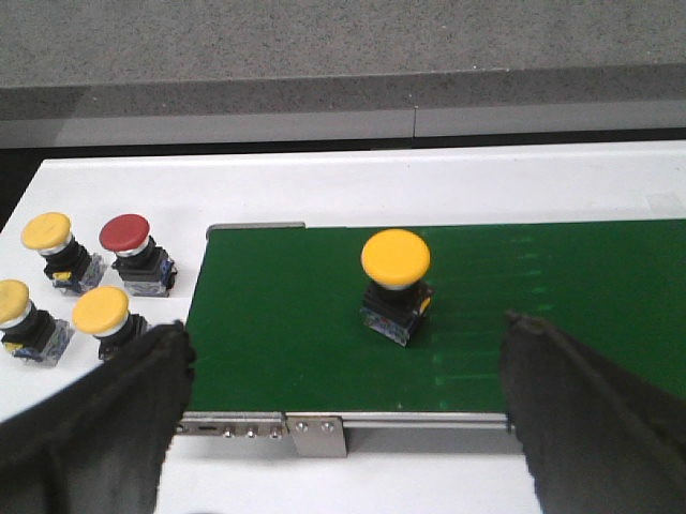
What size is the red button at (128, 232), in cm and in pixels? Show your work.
Real span ≈ 3.6 cm
Edges: (101, 232), (148, 232)
Apparent span = 148 − 101 = 47 px
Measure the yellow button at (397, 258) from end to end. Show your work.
Real span ≈ 3.9 cm
Edges: (361, 258), (429, 258)
Apparent span = 429 − 361 = 68 px
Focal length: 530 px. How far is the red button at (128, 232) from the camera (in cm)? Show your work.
Distance from the camera = focal length × real span / apparent span = 530 × 3.6 / 47 = 40.6 cm
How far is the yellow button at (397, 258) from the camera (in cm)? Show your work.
Distance from the camera = focal length × real span / apparent span = 530 × 3.9 / 68 = 30.4 cm
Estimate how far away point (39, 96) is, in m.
0.522
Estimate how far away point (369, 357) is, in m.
0.337
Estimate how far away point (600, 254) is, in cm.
37.7
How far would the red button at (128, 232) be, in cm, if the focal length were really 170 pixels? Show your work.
Distance from the camera = focal length × real span / apparent span = 170 × 3.6 / 47 = 13.0 cm
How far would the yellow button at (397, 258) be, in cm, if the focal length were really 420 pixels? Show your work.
Distance from the camera = focal length × real span / apparent span = 420 × 3.9 / 68 = 24.1 cm
